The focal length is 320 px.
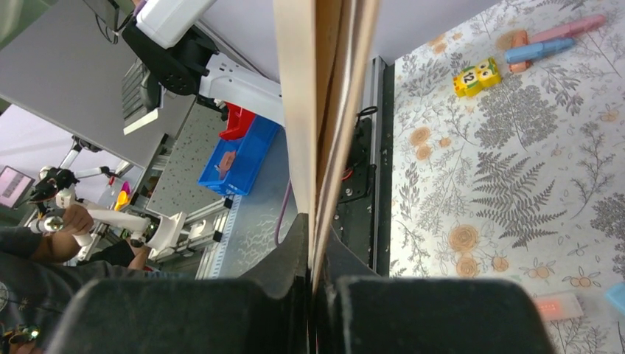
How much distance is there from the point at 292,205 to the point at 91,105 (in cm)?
190.3

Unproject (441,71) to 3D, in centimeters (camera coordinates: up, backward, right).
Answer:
(21.5, -62.3, 24.6)

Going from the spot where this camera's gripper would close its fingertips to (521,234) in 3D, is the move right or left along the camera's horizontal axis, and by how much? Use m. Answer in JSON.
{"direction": "right", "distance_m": 0.252}

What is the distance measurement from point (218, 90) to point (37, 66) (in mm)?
2033

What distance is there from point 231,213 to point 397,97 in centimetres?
56.3

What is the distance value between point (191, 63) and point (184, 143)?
1.933 m

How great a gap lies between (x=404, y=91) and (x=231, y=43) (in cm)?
47.5

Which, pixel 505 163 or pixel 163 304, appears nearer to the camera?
pixel 163 304

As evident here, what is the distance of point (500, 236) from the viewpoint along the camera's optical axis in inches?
15.77

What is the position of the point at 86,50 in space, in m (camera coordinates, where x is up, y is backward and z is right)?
(0.818, -1.982, -1.440)

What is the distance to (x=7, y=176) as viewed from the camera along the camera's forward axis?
2.491 meters

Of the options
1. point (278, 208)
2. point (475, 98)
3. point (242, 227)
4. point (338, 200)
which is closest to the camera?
point (475, 98)

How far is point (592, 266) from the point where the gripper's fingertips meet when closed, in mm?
345

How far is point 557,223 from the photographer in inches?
14.38

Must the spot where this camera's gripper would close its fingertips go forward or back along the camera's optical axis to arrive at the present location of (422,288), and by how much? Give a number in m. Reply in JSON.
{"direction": "back", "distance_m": 0.117}

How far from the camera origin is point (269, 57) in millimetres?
851

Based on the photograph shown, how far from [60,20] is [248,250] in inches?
84.28

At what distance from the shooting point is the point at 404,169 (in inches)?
22.25

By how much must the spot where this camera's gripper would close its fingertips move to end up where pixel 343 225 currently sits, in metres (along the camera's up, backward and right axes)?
(-0.065, -0.448, 0.052)

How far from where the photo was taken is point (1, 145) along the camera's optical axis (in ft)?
8.259

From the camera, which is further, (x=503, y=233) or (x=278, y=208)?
(x=278, y=208)

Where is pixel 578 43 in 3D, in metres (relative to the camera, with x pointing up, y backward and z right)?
(0.198, -0.455, 0.379)

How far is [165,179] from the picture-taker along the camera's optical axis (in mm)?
2105

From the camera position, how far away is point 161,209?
2.025 metres

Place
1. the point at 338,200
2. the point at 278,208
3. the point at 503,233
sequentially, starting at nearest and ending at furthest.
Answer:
the point at 503,233 → the point at 338,200 → the point at 278,208

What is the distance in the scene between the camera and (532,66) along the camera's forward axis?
0.487m

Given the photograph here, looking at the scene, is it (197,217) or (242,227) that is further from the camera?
(197,217)
